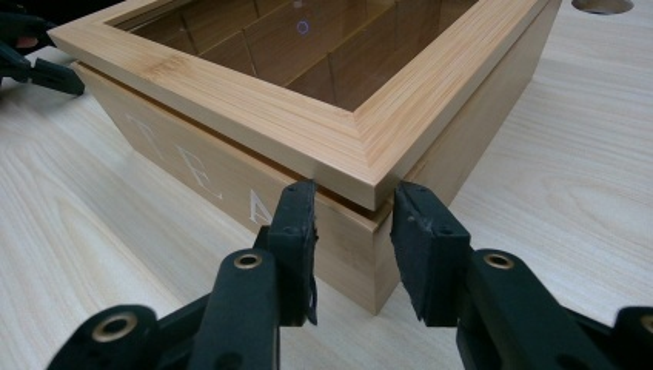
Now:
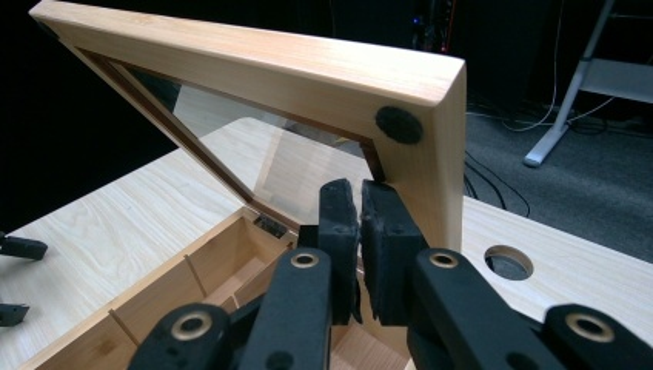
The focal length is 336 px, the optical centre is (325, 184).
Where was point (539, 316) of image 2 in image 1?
[647, 33]
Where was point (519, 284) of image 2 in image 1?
[618, 16]
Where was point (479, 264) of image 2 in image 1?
[566, 9]
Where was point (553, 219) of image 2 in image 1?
hidden
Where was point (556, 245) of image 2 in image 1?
out of view
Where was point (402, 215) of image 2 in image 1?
on the gripper
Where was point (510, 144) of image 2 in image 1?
hidden
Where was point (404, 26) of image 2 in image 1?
out of view
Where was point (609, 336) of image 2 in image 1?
on the gripper
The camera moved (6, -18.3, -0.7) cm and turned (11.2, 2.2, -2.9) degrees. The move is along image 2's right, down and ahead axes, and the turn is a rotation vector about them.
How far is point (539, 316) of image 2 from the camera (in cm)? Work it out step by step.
In image 1: (647, 33)
Lens distortion: small
Corrected for the turn = (647, 33) rotated by (-11.2, -2.2, 2.9) degrees = (610, 124)
Disparity in y = 124 - 316 = -192 px
Pixels from centre = 124 - 184 = -60 px
Depth = (focal length * move down - pixels from centre * move ahead) / disparity = (336 * (-18.3) - (-60) * (-0.7)) / (-192) = (-6148.8 - 42) / (-192) = -6190.8 / (-192) = 32.2 cm
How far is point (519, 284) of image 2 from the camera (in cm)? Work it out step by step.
In image 1: (618, 16)
Lens distortion: small
Corrected for the turn = (618, 16) rotated by (-11.2, -2.2, 2.9) degrees = (583, 108)
Disparity in y = 108 - 284 = -176 px
Pixels from centre = 108 - 184 = -76 px
Depth = (focal length * move down - pixels from centre * move ahead) / disparity = (336 * (-18.3) - (-76) * (-0.7)) / (-176) = (-6148.8 - 53.2) / (-176) = -6202 / (-176) = 35.2 cm
